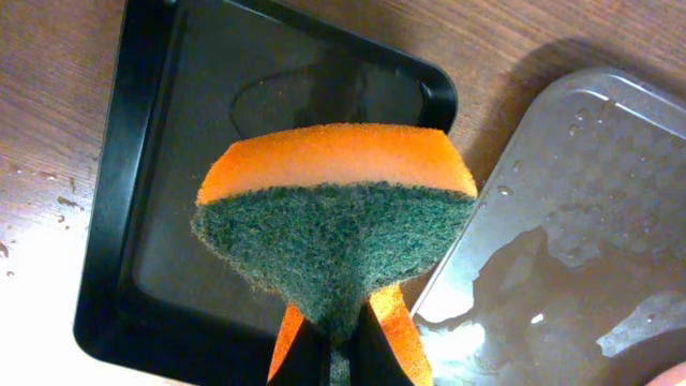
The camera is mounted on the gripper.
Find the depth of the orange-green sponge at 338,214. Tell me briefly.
64 mm from the camera.
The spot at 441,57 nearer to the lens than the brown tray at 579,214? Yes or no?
yes
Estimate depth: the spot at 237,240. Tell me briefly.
Maybe 70 mm.
